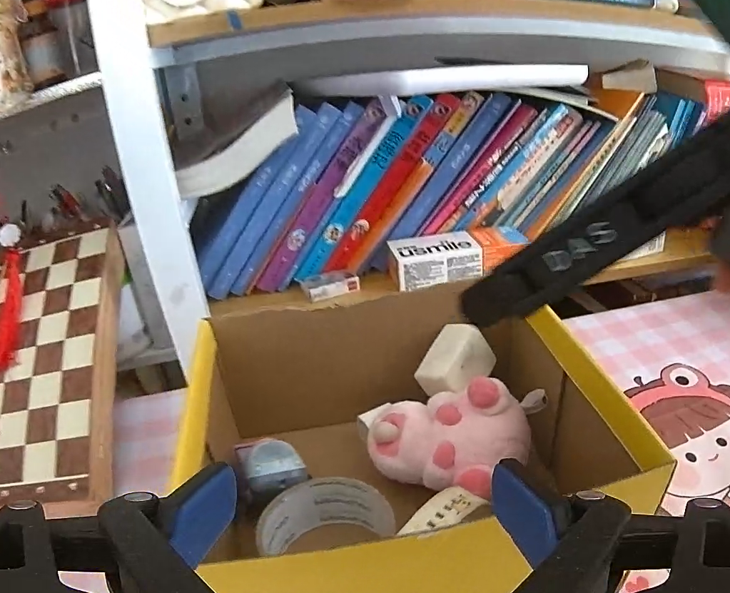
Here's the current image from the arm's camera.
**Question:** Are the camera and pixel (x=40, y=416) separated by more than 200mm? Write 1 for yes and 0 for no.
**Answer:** 1

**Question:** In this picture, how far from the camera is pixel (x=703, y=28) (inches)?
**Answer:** Close to 17.3in.

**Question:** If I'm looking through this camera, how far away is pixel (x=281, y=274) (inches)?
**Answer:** Pixel (x=281, y=274) sits about 22.0in away.

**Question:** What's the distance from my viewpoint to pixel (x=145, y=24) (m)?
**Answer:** The camera is 0.362m from pixel (x=145, y=24).

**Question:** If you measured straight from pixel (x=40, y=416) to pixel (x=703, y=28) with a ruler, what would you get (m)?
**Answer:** 0.740m

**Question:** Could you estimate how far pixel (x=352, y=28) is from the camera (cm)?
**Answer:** 49.3cm, roughly.

